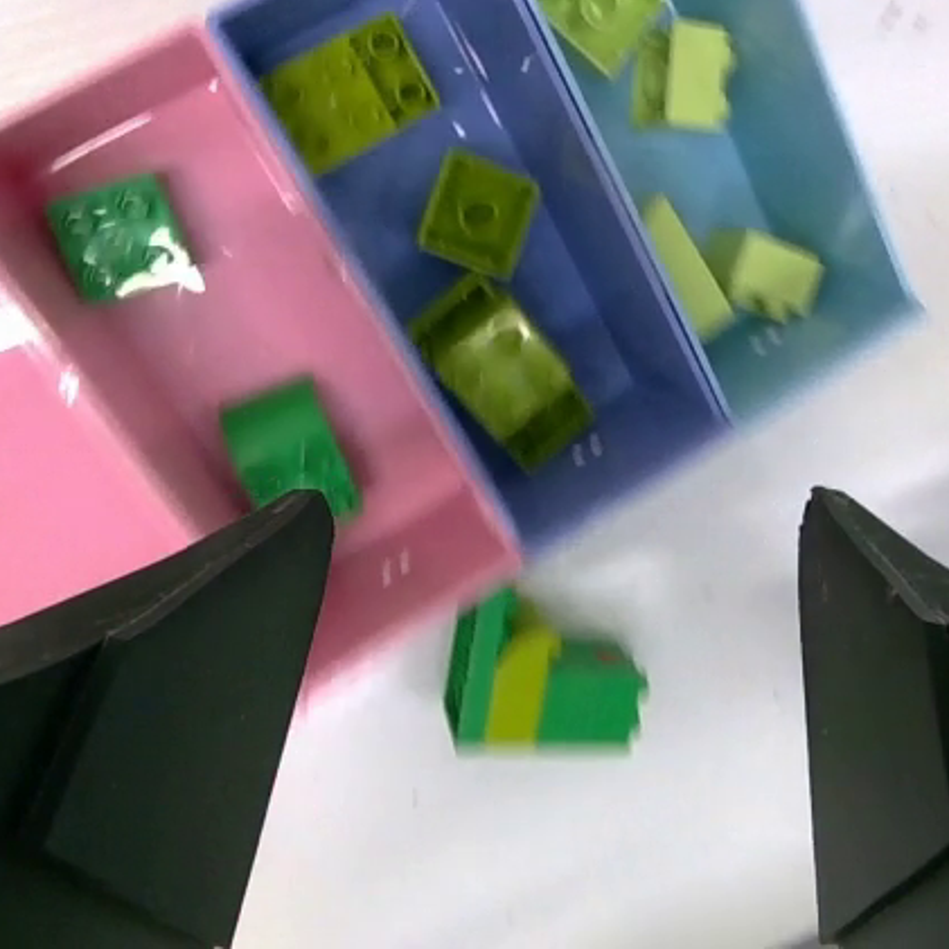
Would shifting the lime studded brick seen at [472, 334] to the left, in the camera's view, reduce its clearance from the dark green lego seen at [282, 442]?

yes

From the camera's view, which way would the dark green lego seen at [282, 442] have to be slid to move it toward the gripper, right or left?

right

